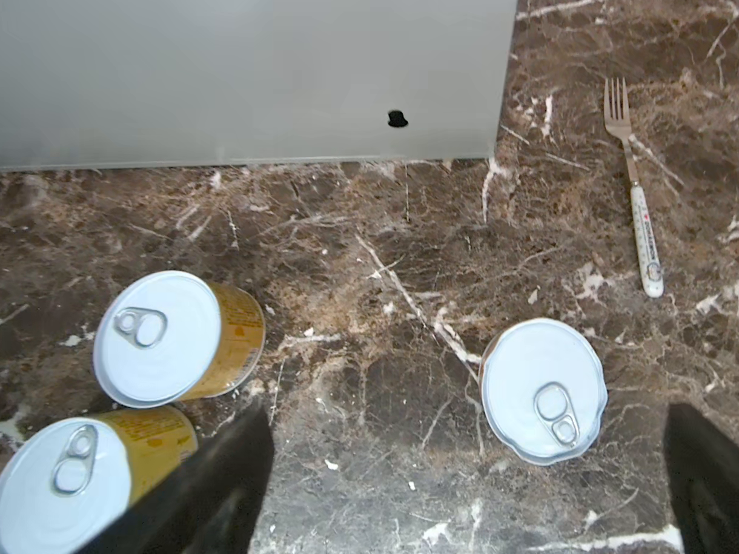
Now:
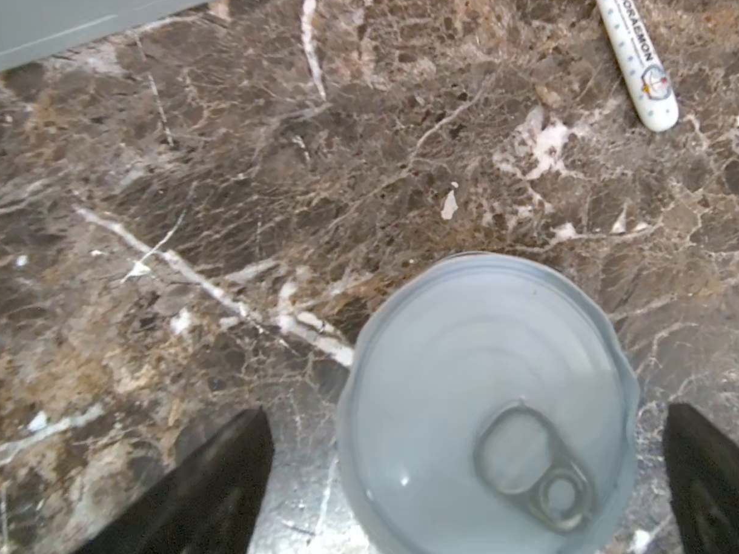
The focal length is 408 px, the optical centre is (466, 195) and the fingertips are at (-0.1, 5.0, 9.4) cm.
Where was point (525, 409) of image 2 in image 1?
[559, 384]
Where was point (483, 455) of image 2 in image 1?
[538, 399]
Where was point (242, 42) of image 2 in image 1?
[453, 183]
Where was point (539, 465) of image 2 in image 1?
[559, 409]
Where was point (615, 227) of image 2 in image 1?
[617, 339]
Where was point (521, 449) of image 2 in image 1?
[553, 400]
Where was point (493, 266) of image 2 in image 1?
[560, 326]
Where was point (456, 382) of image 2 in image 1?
[534, 365]
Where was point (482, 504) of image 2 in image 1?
[533, 418]
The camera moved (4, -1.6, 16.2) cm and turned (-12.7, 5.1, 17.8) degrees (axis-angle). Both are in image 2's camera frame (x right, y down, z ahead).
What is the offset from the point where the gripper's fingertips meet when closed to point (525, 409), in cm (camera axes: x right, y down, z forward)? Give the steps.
Same point in image 1: (559, 384)
Lens distortion: small, but non-square pixels can throw off triangulation
Estimated depth ~ 10.0 cm
Right of the camera ~ 1.4 cm
Down from the camera ~ 4.9 cm
Offset = (right, down, depth) - fingertips = (1.4, 4.9, 10.0) - (-0.1, 5.0, 9.4) = (1.5, -0.1, 0.6) cm
Between the fingers? maybe
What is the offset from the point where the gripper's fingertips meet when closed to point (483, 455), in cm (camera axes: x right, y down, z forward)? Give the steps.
Same point in image 1: (538, 399)
Lens distortion: small
Corrected for the turn = (538, 399) rotated by (12.7, -5.1, -17.8) degrees = (538, 272)
Disparity in y = 272 - 455 = -183 px
Pixels from centre = 272 - 195 = 77 px
Depth = (focal length * move down - pixels from centre * move ahead) / disparity = (408 * (-1.6) - 77 * 16.2) / (-183) = (-652.8 - 1247.4) / (-183) = -1900.2 / (-183) = 10.4 cm
Right of the camera ~ 0.4 cm
Down from the camera ~ 6.2 cm
Offset = (right, down, depth) - fingertips = (0.4, 6.2, 10.4) - (-0.1, 5.0, 9.4) = (0.5, 1.2, 1.0) cm
Between the fingers? maybe
